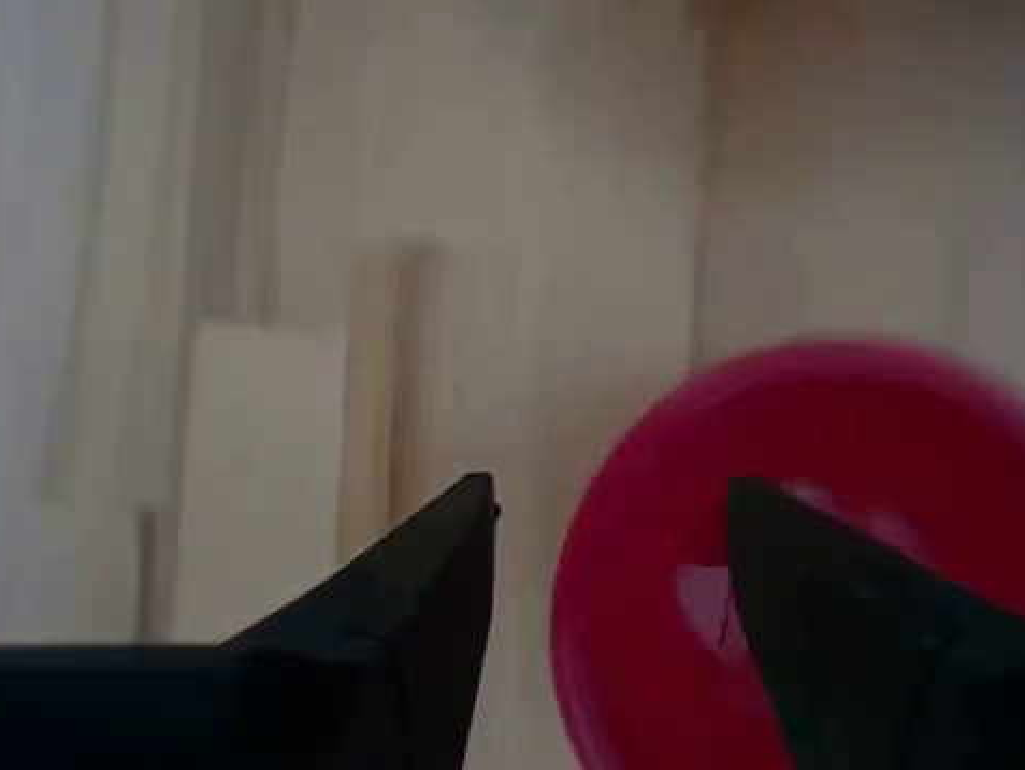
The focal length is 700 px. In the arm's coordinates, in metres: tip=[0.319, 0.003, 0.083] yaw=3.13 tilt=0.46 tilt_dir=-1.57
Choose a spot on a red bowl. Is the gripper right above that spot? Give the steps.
Red bowl: at (869, 422)
Where the gripper would land: (601, 491)
Error right in the picture ≈ 0.063 m
Error up in the picture ≈ 0.017 m
Picture right, in the arm's axes = (cos(yaw), sin(yaw)) = (cos(3.13), sin(3.13)) = (-1.000, 0.012)
Picture up, in the arm's axes = (-sin(yaw), cos(yaw)) = (-0.012, -1.000)
Move = error right · picture right + error up · picture up = 0.063 · (-1.000, 0.012) + 0.017 · (-0.012, -1.000) = (-0.063, -0.016) m
Goal = tip + move = (0.319, 0.003) + (-0.063, -0.016) = (0.256, -0.013) m
Distance to move = √((-0.063)² + (-0.016)²) = 0.065 m
Lined up (within 0.02 m)? 0.065 ≥ 0.02, so no
